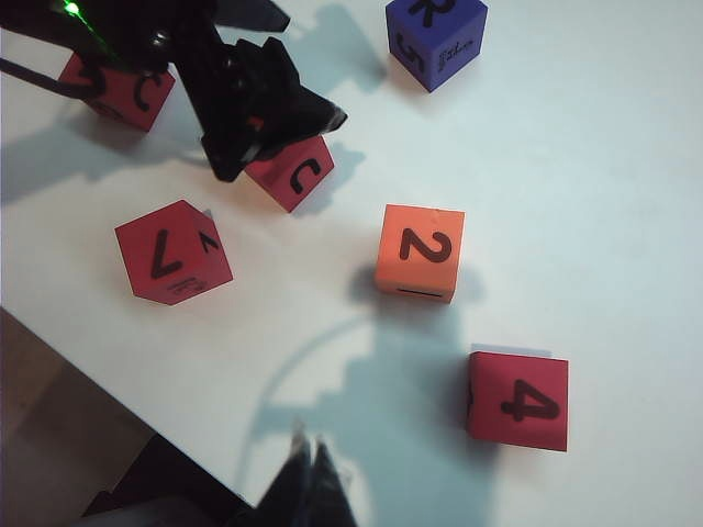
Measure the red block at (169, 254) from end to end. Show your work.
Physical size ≈ 6.8 cm
Endpoints: (128, 272), (218, 235)
Size in pixels = √((218 − 128)² + (272 − 235)²) = 97 px
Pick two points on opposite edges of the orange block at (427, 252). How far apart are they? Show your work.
Physical size ≈ 4.9 cm
Endpoints: (380, 245), (458, 257)
Size in pixels = √((458 − 380)² + (257 − 245)²) = 79 px
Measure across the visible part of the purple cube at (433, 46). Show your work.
Physical size ≈ 6.8 cm
Endpoints: (389, 46), (480, 46)
Size in pixels = 480 − 389 = 91 px
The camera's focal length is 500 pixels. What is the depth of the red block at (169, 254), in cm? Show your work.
Distance from the camera = focal length × physical size ÷ size in pixels = 500 × 6.8 ÷ 97 = 35.1 cm
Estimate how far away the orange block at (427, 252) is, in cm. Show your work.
Distance from the camera = focal length × physical size ÷ size in pixels = 500 × 4.9 ÷ 79 = 31.0 cm
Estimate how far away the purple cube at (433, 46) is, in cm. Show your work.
Distance from the camera = focal length × physical size ÷ size in pixels = 500 × 6.8 ÷ 91 = 37.4 cm
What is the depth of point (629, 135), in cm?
36.2
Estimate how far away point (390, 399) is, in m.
0.340
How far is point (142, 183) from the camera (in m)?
0.400
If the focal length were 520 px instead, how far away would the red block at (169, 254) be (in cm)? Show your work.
Distance from the camera = focal length × physical size ÷ size in pixels = 520 × 6.8 ÷ 97 = 36.5 cm
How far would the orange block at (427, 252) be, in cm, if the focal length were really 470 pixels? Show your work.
Distance from the camera = focal length × physical size ÷ size in pixels = 470 × 4.9 ÷ 79 = 29.2 cm
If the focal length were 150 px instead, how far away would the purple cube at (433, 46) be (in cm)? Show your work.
Distance from the camera = focal length × physical size ÷ size in pixels = 150 × 6.8 ÷ 91 = 11.2 cm
